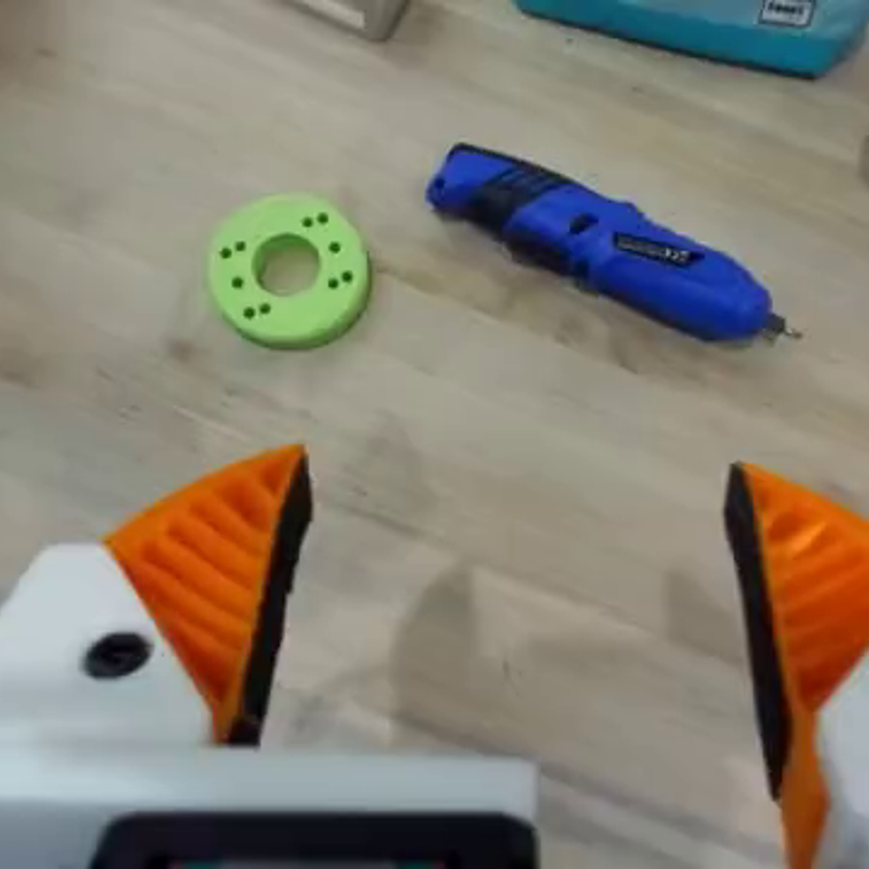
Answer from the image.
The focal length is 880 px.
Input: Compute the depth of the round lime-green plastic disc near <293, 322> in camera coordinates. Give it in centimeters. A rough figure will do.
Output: 49 centimeters
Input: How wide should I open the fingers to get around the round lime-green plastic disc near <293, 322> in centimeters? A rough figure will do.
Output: 9 centimeters
